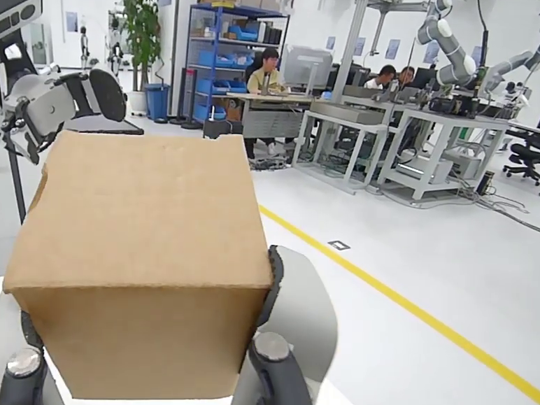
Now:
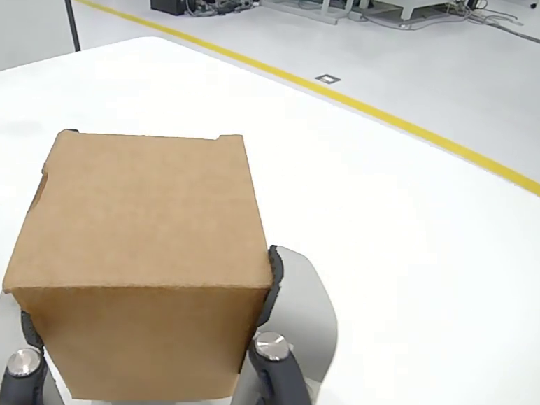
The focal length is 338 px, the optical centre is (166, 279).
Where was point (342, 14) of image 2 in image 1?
[361, 186]
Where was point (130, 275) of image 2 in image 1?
moved
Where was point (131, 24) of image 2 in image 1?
hidden
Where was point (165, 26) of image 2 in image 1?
hidden
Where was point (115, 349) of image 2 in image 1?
moved
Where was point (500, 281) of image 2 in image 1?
out of view
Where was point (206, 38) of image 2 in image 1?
hidden
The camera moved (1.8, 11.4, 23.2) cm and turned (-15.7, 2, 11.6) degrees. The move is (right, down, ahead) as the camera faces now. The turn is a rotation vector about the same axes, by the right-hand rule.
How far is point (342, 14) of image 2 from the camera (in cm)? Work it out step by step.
In image 1: (361, 186)
Lens distortion: too large to triangulate
Depth ≈ 271.3 cm
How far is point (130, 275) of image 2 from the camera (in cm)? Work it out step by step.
In image 1: it moved, so can't triangulate
Depth ≈ 9.6 cm
